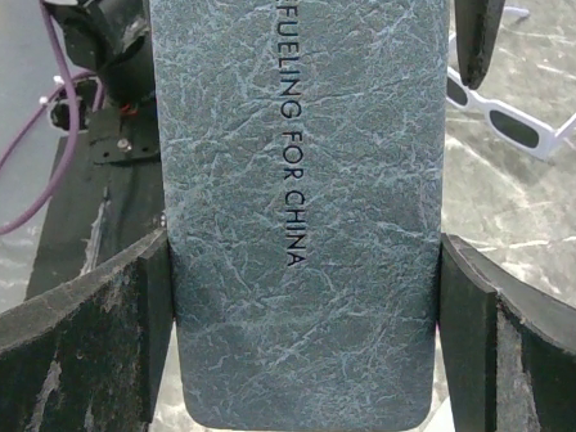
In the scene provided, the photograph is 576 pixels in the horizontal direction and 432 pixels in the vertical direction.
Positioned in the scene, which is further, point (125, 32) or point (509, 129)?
point (125, 32)

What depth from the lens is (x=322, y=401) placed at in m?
0.14

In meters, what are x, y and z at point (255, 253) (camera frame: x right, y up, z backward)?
(-0.007, -0.009, -0.133)

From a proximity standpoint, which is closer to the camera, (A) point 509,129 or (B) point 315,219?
(B) point 315,219

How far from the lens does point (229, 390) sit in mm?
147

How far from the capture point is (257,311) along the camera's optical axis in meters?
0.14

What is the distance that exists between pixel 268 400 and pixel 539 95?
46.6cm

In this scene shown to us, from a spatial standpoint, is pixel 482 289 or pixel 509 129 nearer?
pixel 482 289

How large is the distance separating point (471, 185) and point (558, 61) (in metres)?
0.18

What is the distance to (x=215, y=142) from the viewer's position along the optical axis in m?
0.13

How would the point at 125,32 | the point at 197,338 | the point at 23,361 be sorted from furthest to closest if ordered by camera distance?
1. the point at 125,32
2. the point at 197,338
3. the point at 23,361

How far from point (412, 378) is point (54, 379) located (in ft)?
0.29

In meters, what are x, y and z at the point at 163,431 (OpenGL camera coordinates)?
(-0.089, -0.155, -0.422)

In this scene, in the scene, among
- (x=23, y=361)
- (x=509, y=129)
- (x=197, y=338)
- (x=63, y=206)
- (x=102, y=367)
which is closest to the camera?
(x=23, y=361)

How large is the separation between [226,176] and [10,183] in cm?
52.3

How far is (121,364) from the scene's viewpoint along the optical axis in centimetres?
10.3

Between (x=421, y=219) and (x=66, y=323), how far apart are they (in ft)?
0.25

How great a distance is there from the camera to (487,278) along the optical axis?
0.338 ft

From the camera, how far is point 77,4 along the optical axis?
46.7cm

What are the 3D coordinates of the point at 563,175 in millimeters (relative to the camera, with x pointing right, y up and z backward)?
(237, 34, -460)

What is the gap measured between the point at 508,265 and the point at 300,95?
359 millimetres

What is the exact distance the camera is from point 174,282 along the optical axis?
136 mm

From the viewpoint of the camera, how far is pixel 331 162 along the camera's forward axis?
0.12 meters
